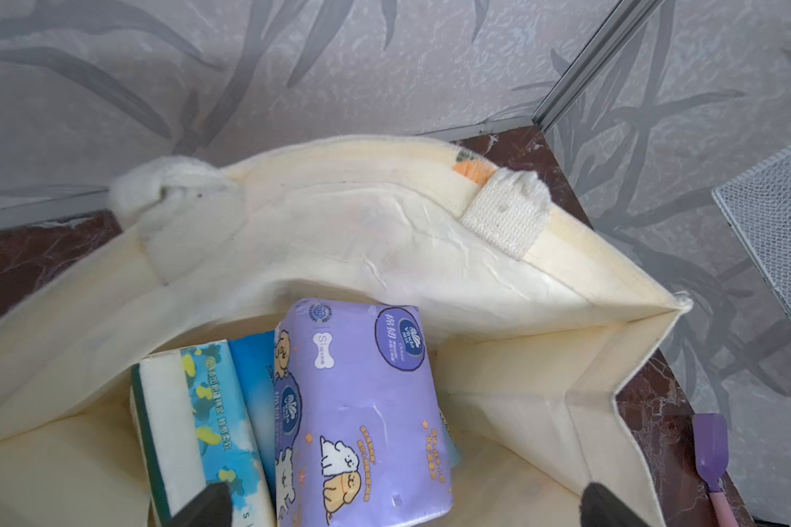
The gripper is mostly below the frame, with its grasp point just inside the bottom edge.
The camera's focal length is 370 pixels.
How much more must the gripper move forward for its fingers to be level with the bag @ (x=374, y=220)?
Something like 146 mm.
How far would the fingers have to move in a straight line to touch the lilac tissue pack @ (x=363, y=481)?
I estimate 122 mm.
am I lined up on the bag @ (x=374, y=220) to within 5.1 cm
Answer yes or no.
yes
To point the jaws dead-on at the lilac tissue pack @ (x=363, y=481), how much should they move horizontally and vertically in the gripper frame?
Move 26 mm left and 91 mm down.
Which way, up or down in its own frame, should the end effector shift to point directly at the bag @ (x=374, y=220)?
Shift up.
